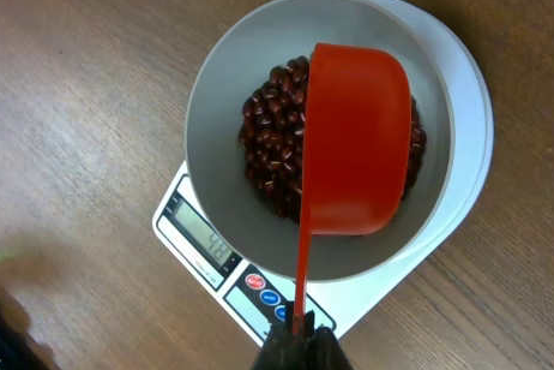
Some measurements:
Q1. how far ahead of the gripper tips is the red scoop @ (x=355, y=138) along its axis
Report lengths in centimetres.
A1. 1.4 cm

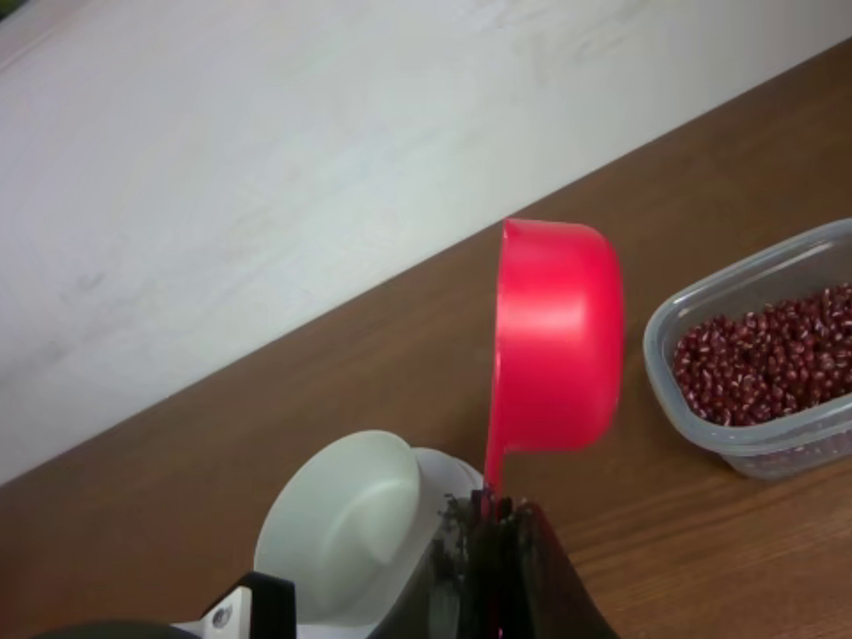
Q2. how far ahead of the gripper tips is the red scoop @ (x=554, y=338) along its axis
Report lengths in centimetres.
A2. 1.0 cm

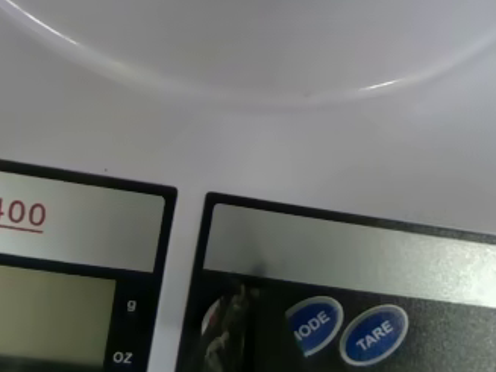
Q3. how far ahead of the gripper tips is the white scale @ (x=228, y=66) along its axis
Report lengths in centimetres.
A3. 2.1 cm

